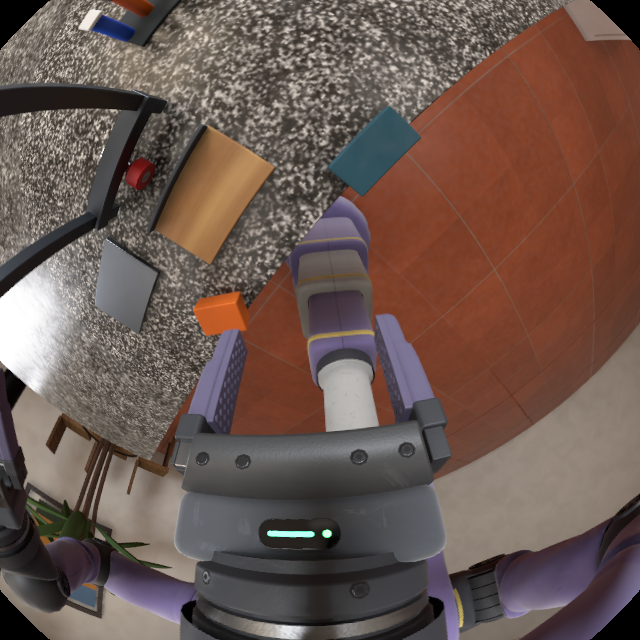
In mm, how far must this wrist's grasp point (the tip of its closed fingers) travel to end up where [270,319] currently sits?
1478

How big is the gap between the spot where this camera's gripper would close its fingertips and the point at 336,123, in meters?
0.242

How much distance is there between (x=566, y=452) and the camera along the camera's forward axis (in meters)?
2.486

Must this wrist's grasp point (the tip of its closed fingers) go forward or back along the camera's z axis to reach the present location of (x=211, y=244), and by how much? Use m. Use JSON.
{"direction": "forward", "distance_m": 0.159}

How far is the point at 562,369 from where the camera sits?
7.461ft

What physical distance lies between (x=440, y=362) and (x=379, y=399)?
0.644 meters

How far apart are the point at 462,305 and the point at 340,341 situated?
1442 millimetres

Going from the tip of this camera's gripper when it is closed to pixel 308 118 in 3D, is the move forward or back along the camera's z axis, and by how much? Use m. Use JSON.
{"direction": "forward", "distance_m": 0.084}

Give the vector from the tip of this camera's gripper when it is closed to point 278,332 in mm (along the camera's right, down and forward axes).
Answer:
(-267, 75, 1513)

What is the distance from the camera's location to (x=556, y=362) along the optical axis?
2145 millimetres

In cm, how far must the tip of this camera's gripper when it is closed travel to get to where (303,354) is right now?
166.6

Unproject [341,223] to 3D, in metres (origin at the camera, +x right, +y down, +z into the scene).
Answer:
(0.083, -0.375, 0.929)

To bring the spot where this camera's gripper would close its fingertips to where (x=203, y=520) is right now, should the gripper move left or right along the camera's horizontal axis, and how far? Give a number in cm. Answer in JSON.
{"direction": "left", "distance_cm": 2.3}

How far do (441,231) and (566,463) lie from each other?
488.7cm

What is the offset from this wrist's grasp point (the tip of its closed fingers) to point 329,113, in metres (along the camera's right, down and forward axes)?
(0.017, -0.233, 0.081)

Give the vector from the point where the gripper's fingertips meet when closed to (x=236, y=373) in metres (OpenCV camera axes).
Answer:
(-0.033, 0.018, -0.018)

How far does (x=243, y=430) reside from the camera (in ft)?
8.106

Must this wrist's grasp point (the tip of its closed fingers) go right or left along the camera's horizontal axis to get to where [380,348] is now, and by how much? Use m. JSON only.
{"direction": "right", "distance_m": 0.035}

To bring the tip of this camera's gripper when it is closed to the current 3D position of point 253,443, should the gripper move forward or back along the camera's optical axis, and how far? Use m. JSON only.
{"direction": "back", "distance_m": 0.066}

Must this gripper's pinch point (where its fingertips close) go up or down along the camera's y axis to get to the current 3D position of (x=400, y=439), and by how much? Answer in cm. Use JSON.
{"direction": "down", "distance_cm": 2.5}
